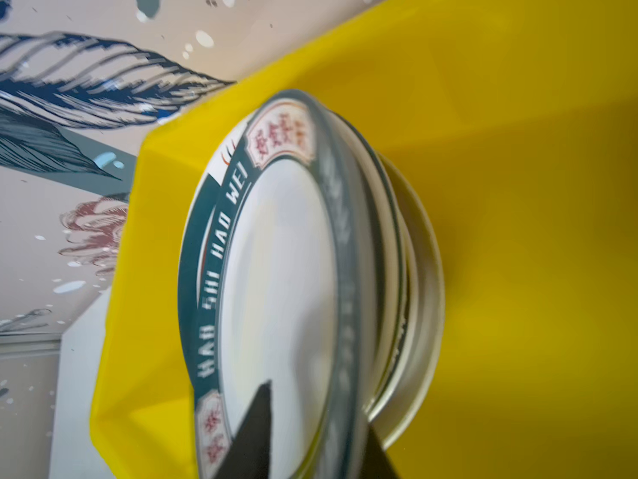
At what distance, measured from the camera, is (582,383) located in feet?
0.445

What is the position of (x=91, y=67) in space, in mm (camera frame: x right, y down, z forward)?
(-197, -140, 236)

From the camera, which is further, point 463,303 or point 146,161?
point 146,161

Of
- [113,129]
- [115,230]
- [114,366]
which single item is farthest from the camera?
[115,230]

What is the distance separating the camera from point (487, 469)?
150 millimetres

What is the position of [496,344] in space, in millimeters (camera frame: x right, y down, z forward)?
(91, 50, 156)

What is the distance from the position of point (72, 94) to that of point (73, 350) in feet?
1.827

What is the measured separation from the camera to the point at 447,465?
15.9cm

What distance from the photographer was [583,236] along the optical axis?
0.143 m

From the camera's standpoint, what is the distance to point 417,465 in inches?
6.57

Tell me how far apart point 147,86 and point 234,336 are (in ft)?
0.792

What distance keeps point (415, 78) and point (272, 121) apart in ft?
0.240

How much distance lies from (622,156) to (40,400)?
3.243 ft

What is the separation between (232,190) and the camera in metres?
0.180

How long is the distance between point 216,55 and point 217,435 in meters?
0.280

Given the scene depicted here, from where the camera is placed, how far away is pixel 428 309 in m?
0.137

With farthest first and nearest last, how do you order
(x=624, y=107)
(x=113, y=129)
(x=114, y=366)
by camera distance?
(x=113, y=129)
(x=114, y=366)
(x=624, y=107)

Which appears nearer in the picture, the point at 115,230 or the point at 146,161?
the point at 146,161

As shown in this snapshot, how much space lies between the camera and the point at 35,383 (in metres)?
0.633

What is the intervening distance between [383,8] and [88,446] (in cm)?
66.8

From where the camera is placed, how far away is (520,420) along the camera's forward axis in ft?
0.478

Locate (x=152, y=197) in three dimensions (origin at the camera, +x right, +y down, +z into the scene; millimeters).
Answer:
(-154, -36, 258)

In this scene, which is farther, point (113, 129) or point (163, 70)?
point (113, 129)
